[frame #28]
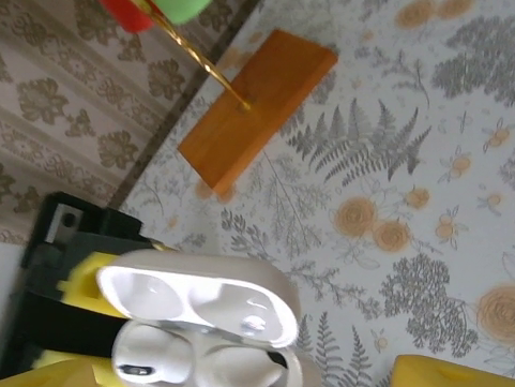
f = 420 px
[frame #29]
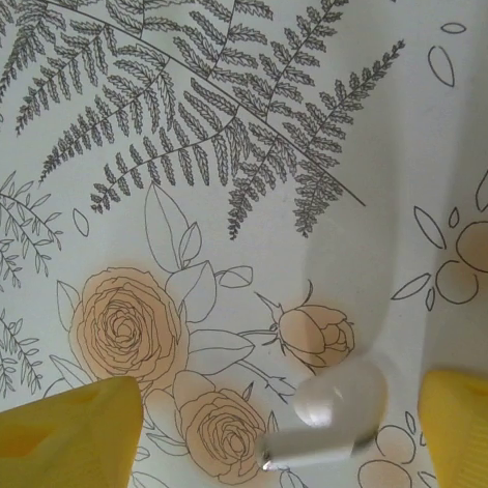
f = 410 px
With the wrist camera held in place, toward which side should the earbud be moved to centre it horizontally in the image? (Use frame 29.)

Left.

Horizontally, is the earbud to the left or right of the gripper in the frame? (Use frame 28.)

Left.

